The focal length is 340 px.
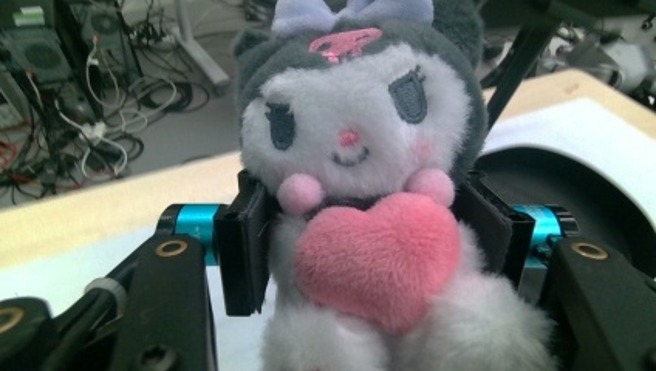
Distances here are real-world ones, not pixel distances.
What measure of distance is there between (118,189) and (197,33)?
165.1 cm

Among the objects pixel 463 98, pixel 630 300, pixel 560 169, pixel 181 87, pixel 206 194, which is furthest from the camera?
pixel 181 87

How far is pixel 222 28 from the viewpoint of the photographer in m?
1.742

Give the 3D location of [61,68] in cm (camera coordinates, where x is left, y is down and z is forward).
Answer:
(83.9, -36.8, 104.6)

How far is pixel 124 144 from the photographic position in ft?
3.846

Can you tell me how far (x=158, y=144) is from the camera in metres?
1.195

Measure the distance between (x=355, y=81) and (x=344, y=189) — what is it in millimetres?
27

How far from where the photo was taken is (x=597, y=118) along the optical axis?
0.442 metres

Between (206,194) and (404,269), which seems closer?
(404,269)

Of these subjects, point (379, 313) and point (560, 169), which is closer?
point (379, 313)

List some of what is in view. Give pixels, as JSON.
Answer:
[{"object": "plush", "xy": [364, 203]}]

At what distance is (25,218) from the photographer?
265 millimetres

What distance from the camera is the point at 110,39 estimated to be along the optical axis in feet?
3.977

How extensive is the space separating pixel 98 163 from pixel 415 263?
1.308 meters

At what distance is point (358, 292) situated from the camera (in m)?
0.066

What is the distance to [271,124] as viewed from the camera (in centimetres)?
8.8

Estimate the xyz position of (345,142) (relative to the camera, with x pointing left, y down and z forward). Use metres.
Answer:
(-0.004, -0.011, 0.083)

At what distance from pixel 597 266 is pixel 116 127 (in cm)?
143.2
